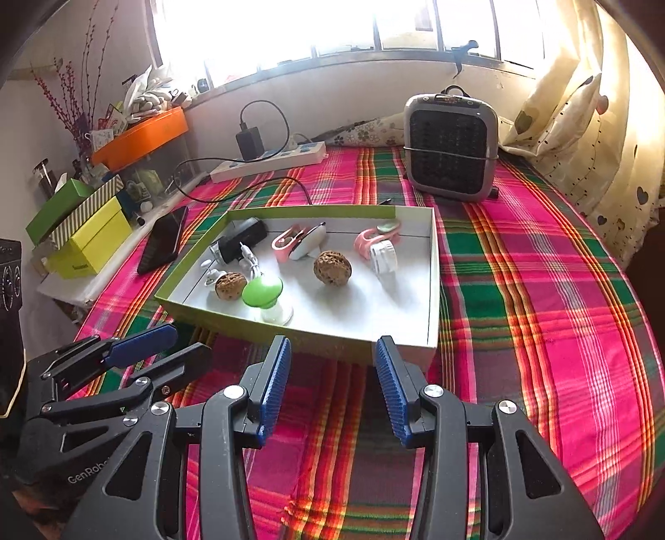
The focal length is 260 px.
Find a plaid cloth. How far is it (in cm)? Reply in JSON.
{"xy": [543, 327], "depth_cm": 15.0}
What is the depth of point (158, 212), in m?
0.480
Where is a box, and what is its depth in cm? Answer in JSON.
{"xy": [338, 323], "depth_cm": 19.4}
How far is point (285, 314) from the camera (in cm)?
20.4
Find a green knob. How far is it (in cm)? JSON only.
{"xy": [262, 293], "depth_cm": 18.4}
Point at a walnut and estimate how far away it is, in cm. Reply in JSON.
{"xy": [331, 265], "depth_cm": 20.1}
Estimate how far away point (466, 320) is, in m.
0.173
